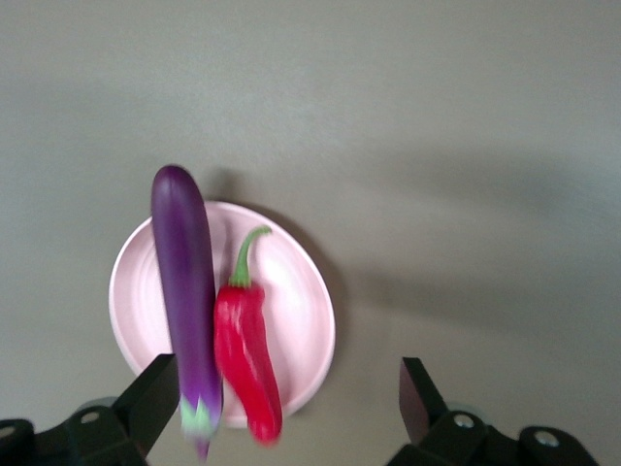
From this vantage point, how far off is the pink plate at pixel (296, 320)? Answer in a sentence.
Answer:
Seen from the camera, the pink plate at pixel (296, 320) lies at a depth of 31.6 centimetres.
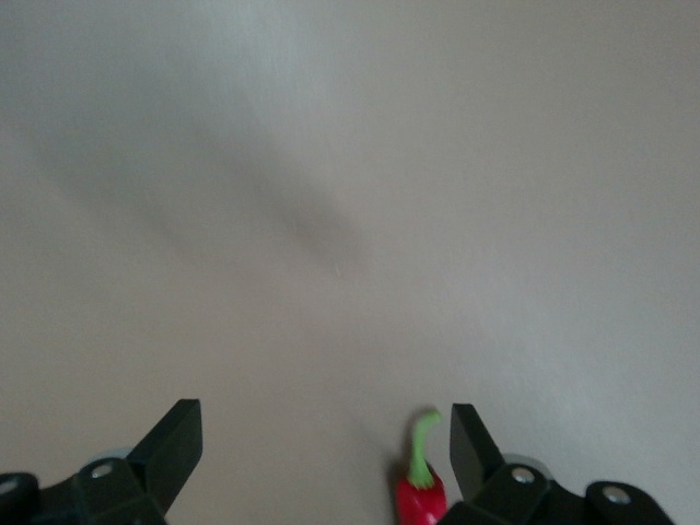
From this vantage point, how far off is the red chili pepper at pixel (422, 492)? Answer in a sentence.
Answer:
Seen from the camera, the red chili pepper at pixel (422, 492) lies at a depth of 29.0 centimetres.
